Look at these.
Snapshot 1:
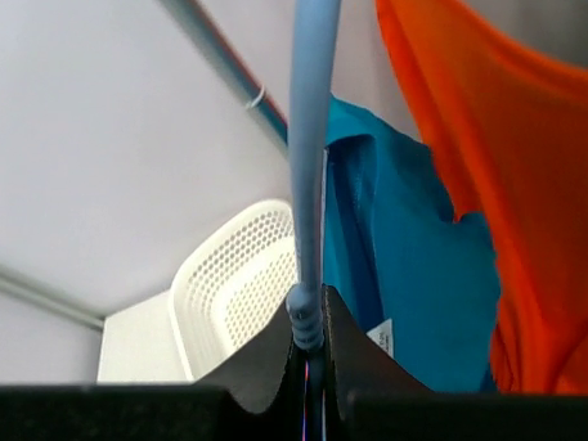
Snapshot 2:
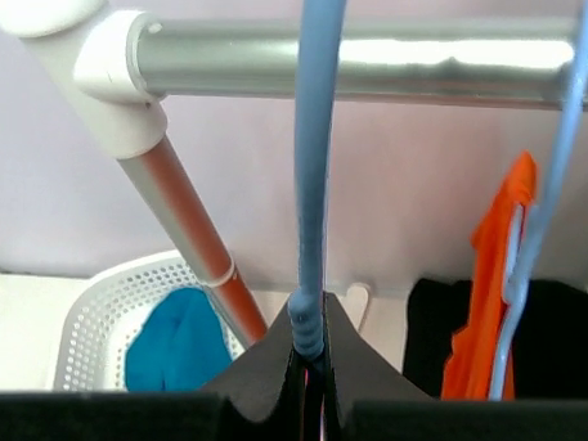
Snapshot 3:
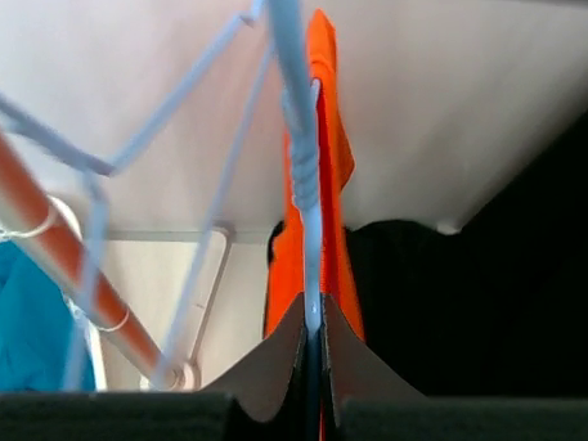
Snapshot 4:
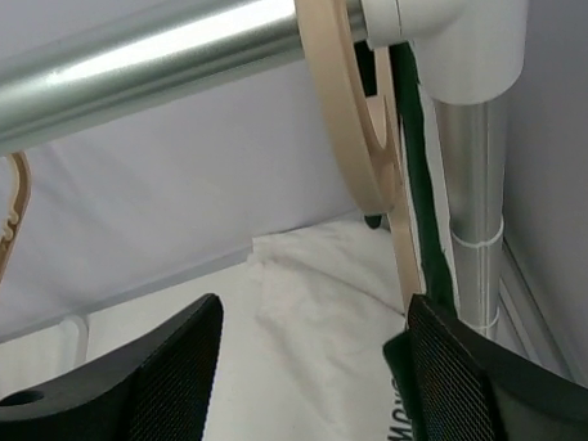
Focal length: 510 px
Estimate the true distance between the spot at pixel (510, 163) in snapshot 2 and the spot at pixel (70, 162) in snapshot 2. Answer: ~45.5 centimeters
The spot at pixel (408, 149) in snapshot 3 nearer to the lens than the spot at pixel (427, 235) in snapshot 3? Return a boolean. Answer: True
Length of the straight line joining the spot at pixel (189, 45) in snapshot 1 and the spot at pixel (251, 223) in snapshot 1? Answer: ~28.5 centimeters
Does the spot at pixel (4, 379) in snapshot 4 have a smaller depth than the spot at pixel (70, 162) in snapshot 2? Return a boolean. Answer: False
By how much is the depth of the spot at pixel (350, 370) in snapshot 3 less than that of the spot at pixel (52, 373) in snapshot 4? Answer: 60.2 centimeters
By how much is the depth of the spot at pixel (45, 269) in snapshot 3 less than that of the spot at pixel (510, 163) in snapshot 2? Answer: 21.8 centimeters
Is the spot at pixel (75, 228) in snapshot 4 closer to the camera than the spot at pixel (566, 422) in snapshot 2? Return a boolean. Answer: False
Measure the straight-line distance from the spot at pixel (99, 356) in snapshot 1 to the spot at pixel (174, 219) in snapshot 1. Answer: ~34.6 centimeters
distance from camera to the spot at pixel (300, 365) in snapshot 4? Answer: ~58.4 centimeters
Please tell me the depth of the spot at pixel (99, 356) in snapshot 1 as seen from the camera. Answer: ~92.9 centimeters
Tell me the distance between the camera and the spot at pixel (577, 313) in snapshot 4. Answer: ~49.8 centimeters
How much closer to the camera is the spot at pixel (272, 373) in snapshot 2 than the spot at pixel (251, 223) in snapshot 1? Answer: 67.3 centimeters
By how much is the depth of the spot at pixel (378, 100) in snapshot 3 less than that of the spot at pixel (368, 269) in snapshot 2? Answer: 18.8 centimeters
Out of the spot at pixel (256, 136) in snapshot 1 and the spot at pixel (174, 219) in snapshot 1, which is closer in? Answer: The spot at pixel (256, 136) in snapshot 1
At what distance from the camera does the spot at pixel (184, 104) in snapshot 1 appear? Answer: ~61.4 centimeters
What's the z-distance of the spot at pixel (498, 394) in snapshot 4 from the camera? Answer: ~7.5 centimeters
